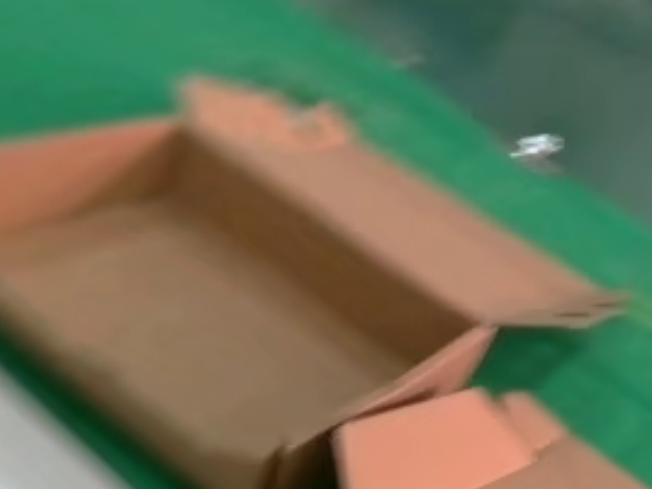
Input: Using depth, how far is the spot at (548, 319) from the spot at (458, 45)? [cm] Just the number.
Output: 336.7
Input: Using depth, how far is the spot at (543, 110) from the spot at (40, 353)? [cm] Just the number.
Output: 325.5
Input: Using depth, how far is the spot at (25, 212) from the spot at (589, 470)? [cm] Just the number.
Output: 34.0
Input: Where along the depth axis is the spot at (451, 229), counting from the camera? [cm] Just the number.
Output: 70.0
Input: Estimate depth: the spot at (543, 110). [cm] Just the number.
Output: 351.2
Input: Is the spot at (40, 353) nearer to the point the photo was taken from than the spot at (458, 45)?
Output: yes
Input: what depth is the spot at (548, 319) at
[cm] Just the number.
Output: 55.1
